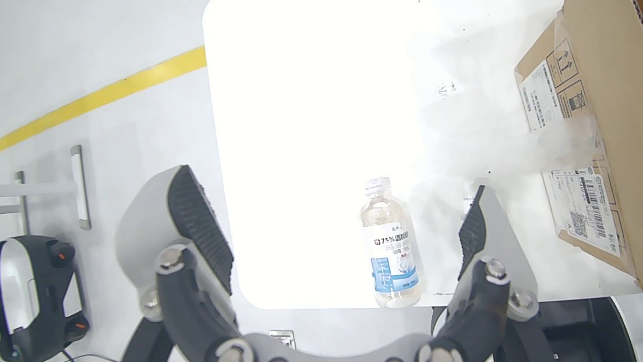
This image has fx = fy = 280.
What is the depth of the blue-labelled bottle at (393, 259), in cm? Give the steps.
Physical size ≈ 18.0 cm
Edges: (374, 178), (404, 307)
Apparent size = sqrt((404 - 374)^2 + (307 - 178)^2) = 132 px
Distance from the camera = focal length * physical size / apparent size = 280 * 18.0 / 132 = 38.2 cm
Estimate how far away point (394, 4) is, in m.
0.417
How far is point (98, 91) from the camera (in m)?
1.488
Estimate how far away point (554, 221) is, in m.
0.362
